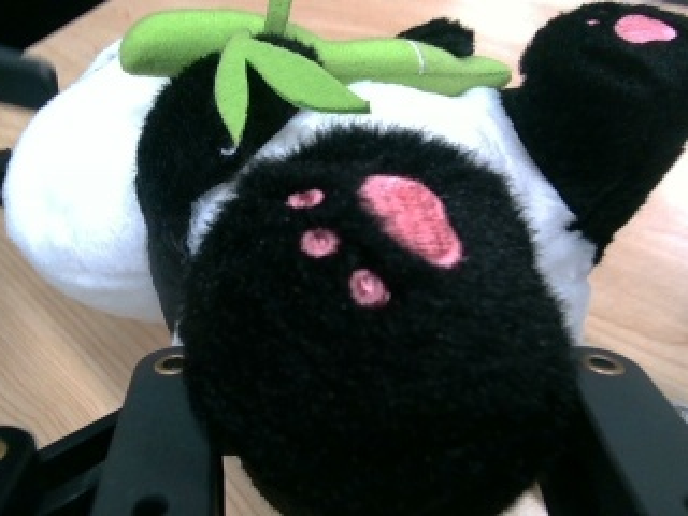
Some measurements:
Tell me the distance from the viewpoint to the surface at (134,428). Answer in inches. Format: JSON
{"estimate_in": 2.5}
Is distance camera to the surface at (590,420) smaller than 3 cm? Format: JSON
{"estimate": false}
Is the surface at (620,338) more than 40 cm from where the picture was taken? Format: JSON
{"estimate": false}
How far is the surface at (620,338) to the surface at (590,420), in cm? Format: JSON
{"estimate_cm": 16.0}
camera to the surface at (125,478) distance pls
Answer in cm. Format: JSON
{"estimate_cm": 5.4}
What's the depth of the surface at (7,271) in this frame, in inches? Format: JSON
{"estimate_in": 10.7}
